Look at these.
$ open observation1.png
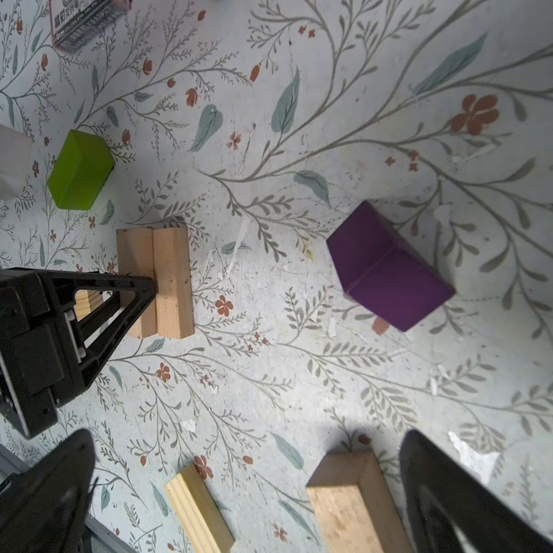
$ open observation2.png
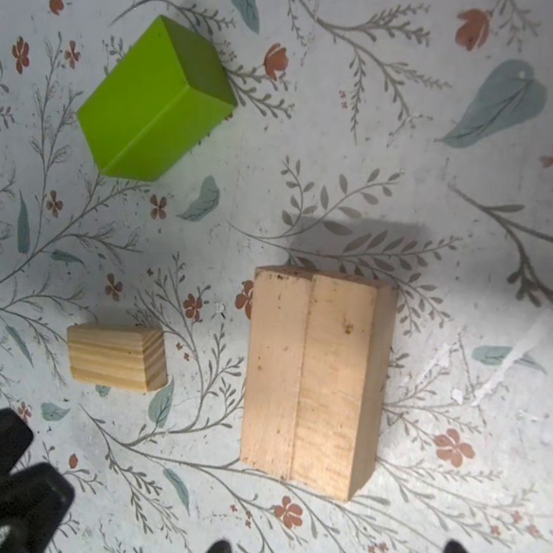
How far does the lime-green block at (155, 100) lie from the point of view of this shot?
The lime-green block at (155, 100) sits about 17 cm away.
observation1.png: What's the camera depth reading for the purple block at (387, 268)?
I'd estimate 13 cm.
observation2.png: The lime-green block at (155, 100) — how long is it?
I'd put the lime-green block at (155, 100) at 7 cm.
